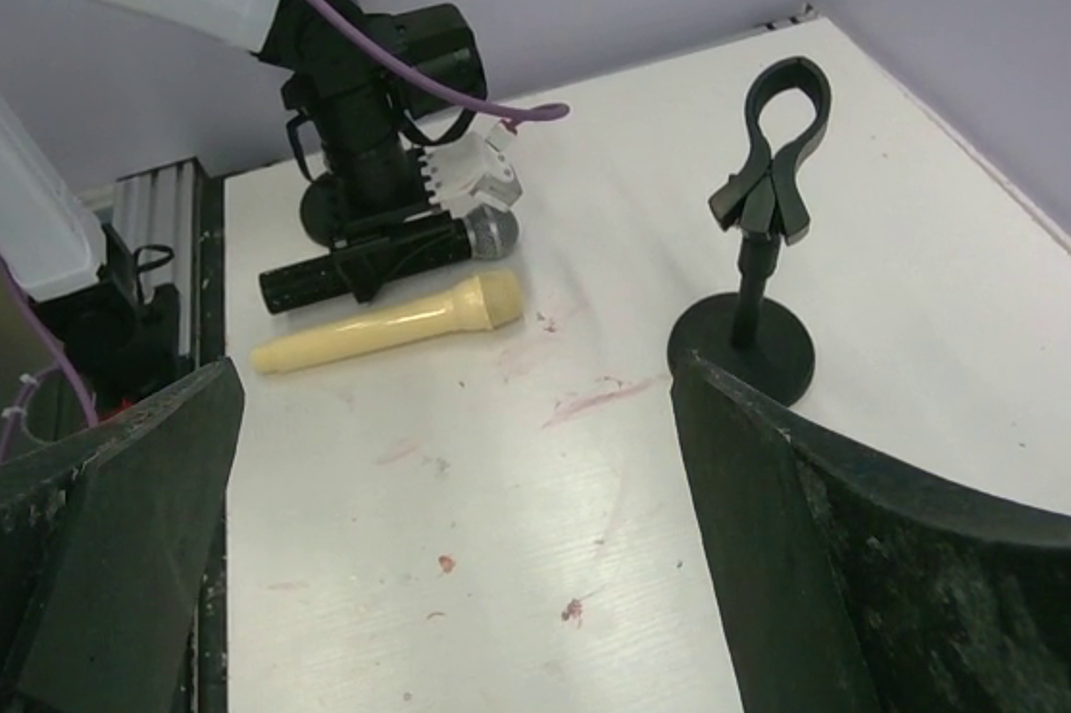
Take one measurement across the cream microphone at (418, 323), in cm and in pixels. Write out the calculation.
True size ≈ 23.0 cm
Edges: (262, 374), (520, 290)
Size in pixels = √((520 - 262)² + (374 - 290)²) = 271 px
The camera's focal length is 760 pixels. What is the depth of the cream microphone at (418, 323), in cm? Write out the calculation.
Distance = focal length · true size / size in pixels = 760 · 23.0 / 271 = 64.5 cm
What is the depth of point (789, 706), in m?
0.095
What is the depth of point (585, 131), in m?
0.793
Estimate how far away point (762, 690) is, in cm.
10.4
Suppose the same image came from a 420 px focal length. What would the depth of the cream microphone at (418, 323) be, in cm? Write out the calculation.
Distance = focal length · true size / size in pixels = 420 · 23.0 / 271 = 35.6 cm
